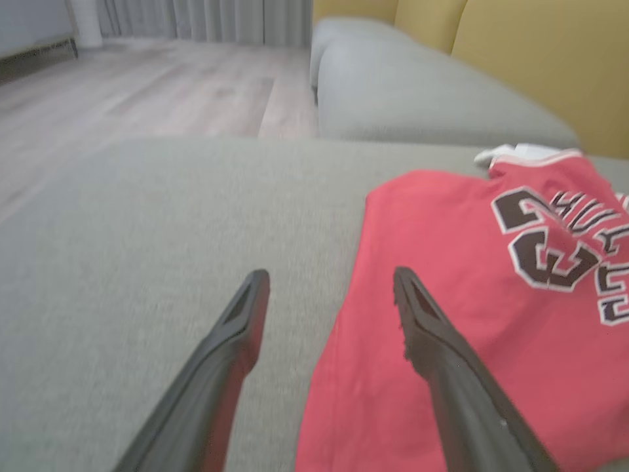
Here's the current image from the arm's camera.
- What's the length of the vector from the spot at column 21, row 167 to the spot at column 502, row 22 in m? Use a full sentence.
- Taking depth into account, the spot at column 21, row 167 and the spot at column 502, row 22 are 1.793 m apart.
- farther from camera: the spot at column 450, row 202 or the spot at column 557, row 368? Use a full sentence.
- Between the spot at column 450, row 202 and the spot at column 557, row 368, the object deeper in the scene is the spot at column 450, row 202.
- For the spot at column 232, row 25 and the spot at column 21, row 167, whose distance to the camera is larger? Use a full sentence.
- In terms of distance to the camera, between the spot at column 232, row 25 and the spot at column 21, row 167 the larger belongs to the spot at column 232, row 25.
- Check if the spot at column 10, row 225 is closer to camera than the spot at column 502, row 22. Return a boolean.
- True
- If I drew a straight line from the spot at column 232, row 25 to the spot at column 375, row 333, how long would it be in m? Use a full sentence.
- The segment joining the spot at column 232, row 25 and the spot at column 375, row 333 has a length of 3.983 m.
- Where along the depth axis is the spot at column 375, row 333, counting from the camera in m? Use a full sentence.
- The spot at column 375, row 333 is at a depth of 0.190 m.
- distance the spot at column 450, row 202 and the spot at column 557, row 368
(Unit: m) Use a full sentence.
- A straight line from the spot at column 450, row 202 to the spot at column 557, row 368 would be 0.146 m long.
